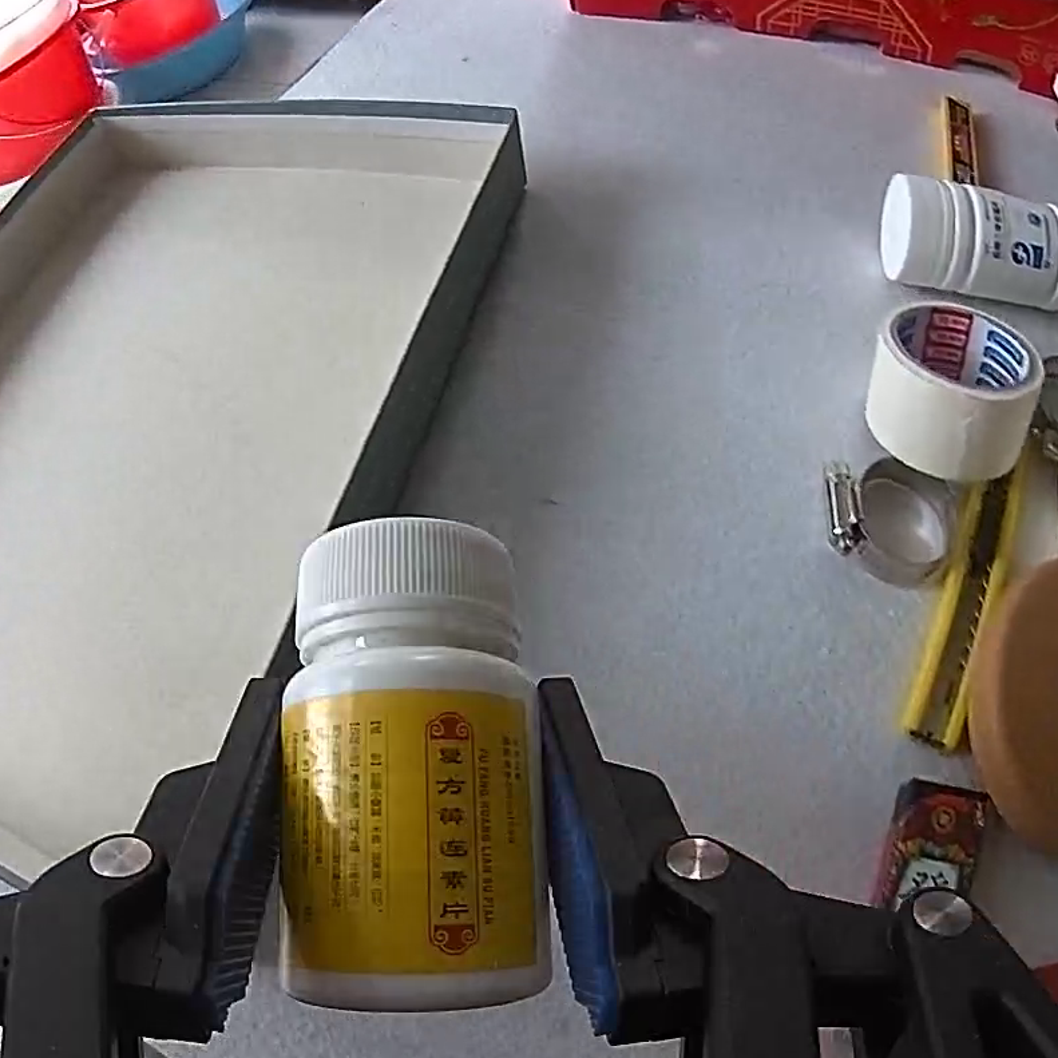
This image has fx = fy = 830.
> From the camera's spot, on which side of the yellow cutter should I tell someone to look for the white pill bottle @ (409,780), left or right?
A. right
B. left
B.
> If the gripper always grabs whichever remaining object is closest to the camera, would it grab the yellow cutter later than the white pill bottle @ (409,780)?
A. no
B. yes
B.
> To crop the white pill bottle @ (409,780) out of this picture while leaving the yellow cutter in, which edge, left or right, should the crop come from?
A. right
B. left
B.
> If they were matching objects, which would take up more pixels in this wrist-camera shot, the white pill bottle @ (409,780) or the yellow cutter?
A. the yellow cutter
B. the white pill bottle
B.
